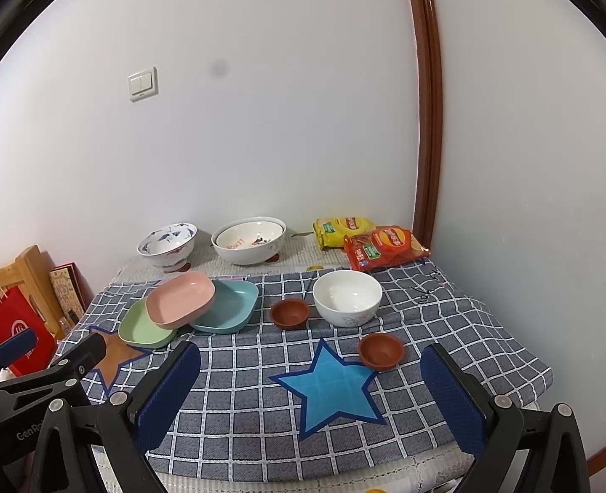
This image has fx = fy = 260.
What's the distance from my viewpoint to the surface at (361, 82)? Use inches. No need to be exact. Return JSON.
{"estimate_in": 24}

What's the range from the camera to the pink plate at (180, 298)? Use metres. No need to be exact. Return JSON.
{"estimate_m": 0.49}

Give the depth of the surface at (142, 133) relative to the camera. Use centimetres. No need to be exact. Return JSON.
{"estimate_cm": 59}

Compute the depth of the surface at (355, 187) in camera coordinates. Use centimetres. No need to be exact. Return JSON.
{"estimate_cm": 75}

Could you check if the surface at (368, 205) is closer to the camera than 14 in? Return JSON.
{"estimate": false}

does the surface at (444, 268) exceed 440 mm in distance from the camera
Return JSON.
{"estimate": true}

